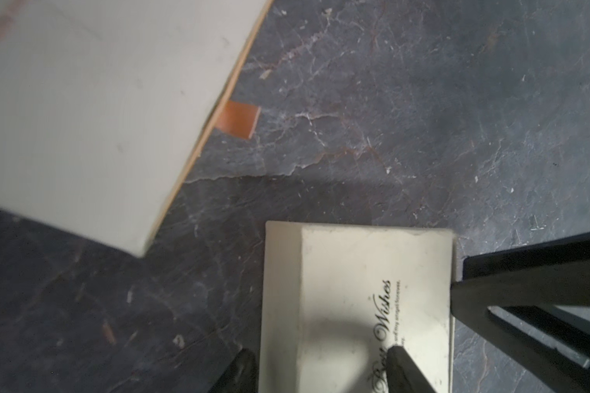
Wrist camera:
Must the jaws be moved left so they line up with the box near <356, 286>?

no

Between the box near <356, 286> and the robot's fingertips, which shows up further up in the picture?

the box near <356, 286>

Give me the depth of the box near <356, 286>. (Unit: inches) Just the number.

3.6

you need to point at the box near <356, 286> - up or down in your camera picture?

up

